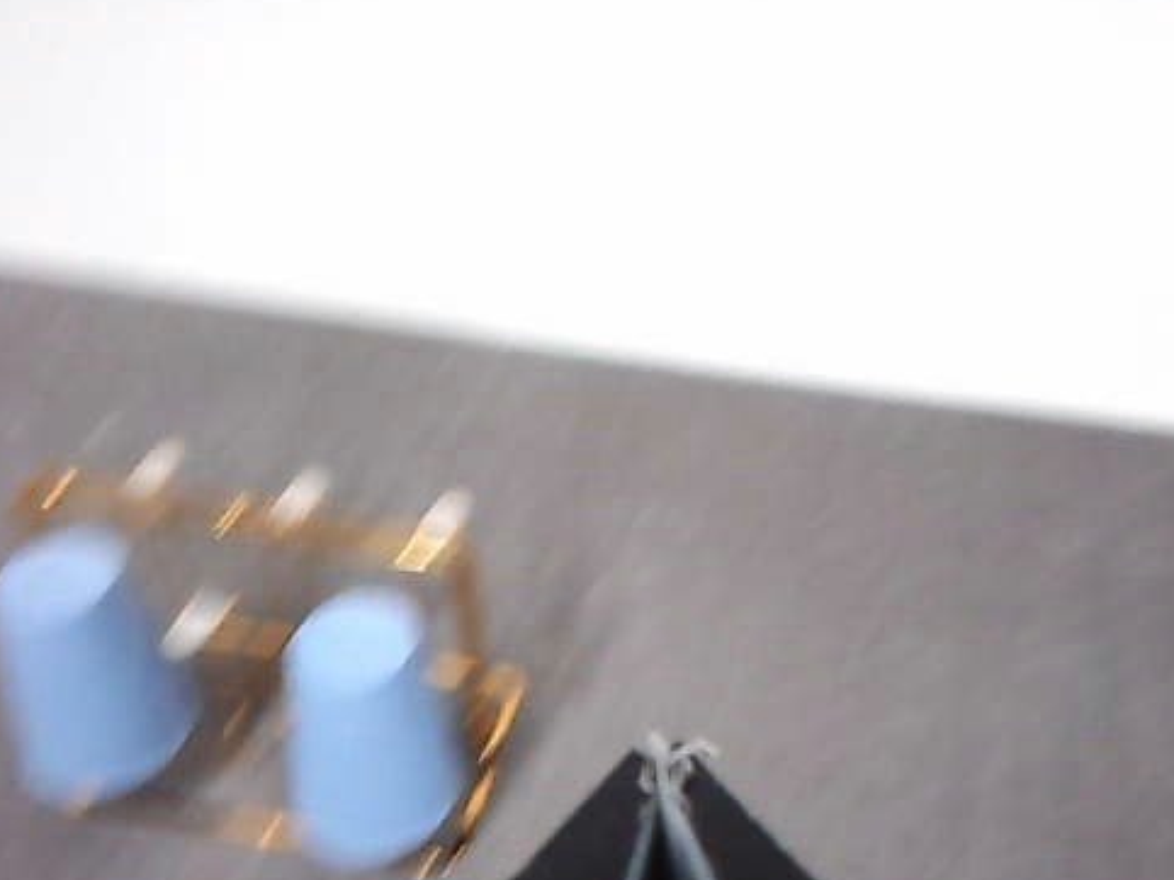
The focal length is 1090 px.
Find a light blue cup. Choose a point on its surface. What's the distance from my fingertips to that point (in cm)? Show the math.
Where the fingertips would meet: at (679, 825), depth ≈ 12.3 cm
Light blue cup: at (103, 711), depth ≈ 51.5 cm
Forward = object depth - fingertip depth = 51.5 - 12.3 = 39.2 cm
Right of the fingertips ≈ -26.6 cm
Down from the fingertips ≈ 4.0 cm
Total distance = √(forward² + right² + down²) = √(39.2² + (-26.6)² + 4.0²) = 47.5 cm
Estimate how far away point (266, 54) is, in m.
0.804
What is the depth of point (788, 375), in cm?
91.8
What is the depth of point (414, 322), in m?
0.939
